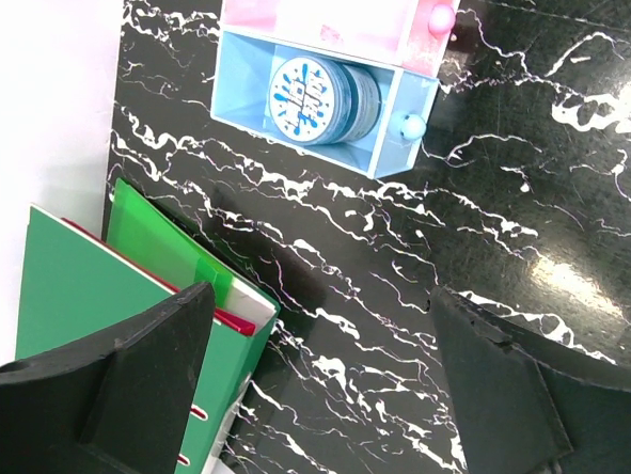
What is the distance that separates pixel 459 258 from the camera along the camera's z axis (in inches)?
13.38

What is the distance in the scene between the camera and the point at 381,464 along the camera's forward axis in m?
0.419

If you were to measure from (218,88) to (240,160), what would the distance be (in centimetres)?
10.4

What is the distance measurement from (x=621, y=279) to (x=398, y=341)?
183 mm

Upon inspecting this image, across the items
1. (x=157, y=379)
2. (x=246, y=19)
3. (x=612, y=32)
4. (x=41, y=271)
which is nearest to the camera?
(x=157, y=379)

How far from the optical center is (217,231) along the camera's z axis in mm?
489

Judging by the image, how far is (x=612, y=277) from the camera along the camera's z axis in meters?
0.282

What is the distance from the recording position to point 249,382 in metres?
0.490

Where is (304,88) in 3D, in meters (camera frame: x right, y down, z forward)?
(-0.008, -0.109, 0.305)

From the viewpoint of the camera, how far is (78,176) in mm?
561

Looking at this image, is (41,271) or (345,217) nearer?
(345,217)

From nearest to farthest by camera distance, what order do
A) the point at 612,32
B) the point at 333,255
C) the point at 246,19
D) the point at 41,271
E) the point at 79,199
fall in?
the point at 612,32
the point at 246,19
the point at 333,255
the point at 41,271
the point at 79,199

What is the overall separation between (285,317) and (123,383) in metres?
0.374

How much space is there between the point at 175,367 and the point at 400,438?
0.351 m

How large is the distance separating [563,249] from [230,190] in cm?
33.0

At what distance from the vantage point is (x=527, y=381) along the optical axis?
7.7cm

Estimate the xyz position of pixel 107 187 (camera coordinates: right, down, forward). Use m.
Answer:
(-0.296, -0.071, 0.598)

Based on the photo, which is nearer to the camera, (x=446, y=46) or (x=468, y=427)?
(x=468, y=427)

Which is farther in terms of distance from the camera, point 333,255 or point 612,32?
point 333,255

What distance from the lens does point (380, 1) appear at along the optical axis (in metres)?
0.334

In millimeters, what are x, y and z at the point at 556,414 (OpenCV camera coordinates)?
(40, 30, 67)

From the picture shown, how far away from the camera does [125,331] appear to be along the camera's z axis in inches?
3.85

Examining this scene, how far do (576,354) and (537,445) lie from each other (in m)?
0.022
